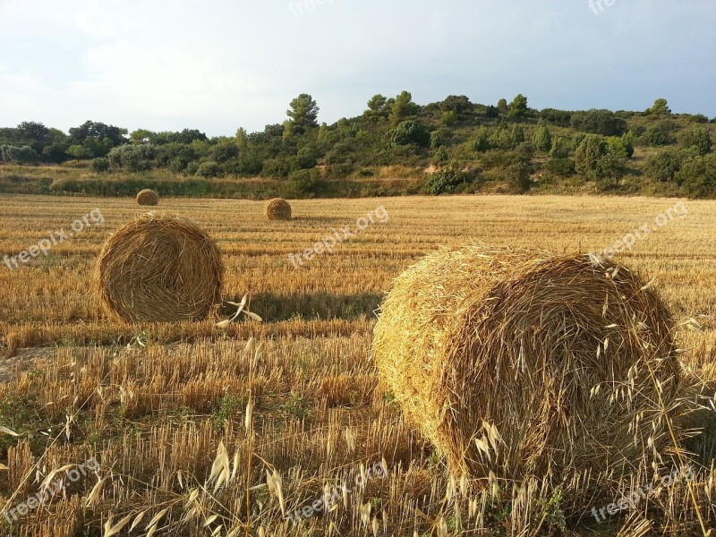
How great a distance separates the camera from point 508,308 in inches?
141

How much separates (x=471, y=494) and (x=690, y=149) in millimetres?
51220

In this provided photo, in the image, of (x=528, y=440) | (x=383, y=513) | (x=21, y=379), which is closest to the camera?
(x=383, y=513)

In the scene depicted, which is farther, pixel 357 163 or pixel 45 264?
pixel 357 163

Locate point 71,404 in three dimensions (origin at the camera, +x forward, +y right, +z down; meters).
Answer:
(4.52, -2.36, 1.12)

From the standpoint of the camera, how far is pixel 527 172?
46.4 meters

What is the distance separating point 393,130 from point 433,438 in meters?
66.6

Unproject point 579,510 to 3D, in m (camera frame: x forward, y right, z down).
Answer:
(3.33, 1.34, 1.47)

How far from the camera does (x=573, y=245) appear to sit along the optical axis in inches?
606

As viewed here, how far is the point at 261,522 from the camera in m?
2.99

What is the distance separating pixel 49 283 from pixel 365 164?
49.9 meters

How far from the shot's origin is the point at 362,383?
5.08 m

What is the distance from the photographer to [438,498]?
3297 mm

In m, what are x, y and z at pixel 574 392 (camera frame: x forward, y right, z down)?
(3.63, 1.43, 0.82)

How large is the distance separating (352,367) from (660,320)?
2.93 meters

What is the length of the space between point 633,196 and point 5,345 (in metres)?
41.2

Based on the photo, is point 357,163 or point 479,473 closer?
point 479,473

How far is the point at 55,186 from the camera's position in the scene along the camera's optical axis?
126 ft

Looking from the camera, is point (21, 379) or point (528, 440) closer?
point (528, 440)

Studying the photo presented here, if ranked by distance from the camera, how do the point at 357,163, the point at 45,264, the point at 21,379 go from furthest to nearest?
the point at 357,163, the point at 45,264, the point at 21,379

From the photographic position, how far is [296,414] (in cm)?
441

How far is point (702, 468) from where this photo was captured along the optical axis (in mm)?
3742

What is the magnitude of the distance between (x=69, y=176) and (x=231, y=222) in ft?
88.0
